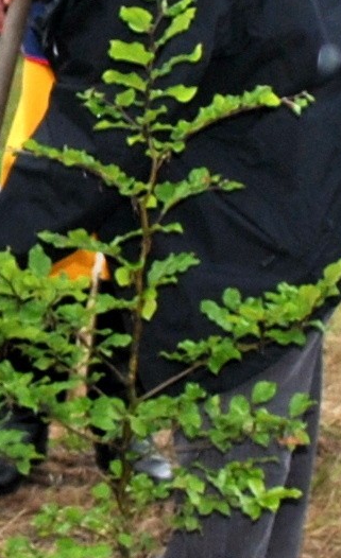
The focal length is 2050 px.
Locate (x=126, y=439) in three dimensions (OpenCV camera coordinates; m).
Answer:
(-0.07, 0.24, 3.06)

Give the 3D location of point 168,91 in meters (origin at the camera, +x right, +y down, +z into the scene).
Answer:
(0.00, -0.26, 2.84)

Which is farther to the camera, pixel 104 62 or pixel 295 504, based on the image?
pixel 295 504

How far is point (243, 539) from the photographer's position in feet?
11.3

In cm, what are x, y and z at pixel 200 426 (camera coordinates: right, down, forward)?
(5, 23, 312)

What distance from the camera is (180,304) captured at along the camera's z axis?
10.8 feet

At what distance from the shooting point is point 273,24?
3.14m

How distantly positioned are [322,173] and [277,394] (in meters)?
0.39

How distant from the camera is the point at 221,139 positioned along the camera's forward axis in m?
3.25

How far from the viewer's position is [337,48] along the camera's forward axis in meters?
3.25

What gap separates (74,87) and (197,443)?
62 centimetres

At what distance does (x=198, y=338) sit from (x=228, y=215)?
212 millimetres

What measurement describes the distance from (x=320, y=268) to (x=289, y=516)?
26.1 inches

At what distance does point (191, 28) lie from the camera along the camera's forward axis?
304 cm

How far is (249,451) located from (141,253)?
509 millimetres

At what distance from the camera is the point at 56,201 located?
314cm

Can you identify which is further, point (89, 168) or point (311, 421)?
point (311, 421)

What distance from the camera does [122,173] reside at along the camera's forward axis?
2.94 m

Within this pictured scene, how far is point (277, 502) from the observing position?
3.01 metres

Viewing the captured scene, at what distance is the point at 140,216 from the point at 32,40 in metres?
1.30
